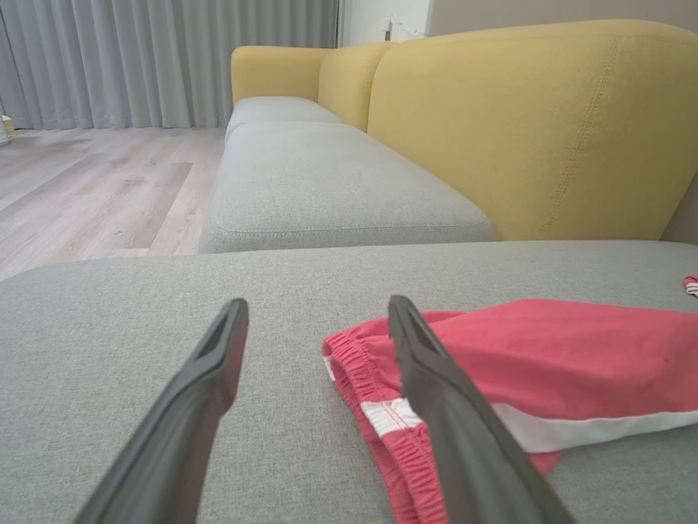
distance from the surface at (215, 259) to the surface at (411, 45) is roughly 115.7 cm
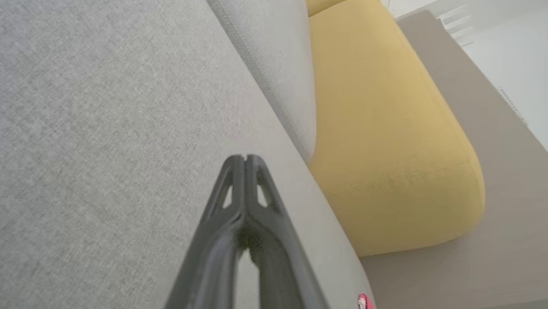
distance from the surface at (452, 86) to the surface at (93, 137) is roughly 142.3 cm
